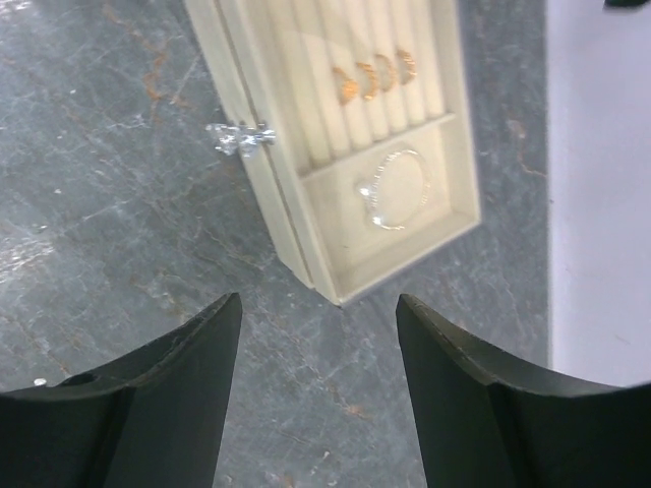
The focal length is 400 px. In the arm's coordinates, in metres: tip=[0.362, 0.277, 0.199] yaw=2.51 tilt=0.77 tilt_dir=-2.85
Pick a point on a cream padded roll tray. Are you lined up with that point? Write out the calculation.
Cream padded roll tray: pixel (364, 183)
Spot straight below the gripper: (199, 216)
Error right in the image ≈ 0.092 m
Error up in the image ≈ 0.027 m
Image right, in the arm's axes = (cos(yaw), sin(yaw)) = (cos(2.51), sin(2.51)) = (-0.807, 0.590)
Image up, in the arm's axes = (-sin(yaw), cos(yaw)) = (-0.590, -0.807)
Move = error right × image right + error up × image up = 0.092 × (-0.807, 0.590) + 0.027 × (-0.590, -0.807) = (-0.090, 0.032) m
Goal = tip + move = (0.362, 0.277) + (-0.090, 0.032) = (0.272, 0.309) m
Length of the move = √((-0.090)² + 0.032²) = 0.096 m
Lined up (within 0.02 m)? 0.096 ≥ 0.02, so no
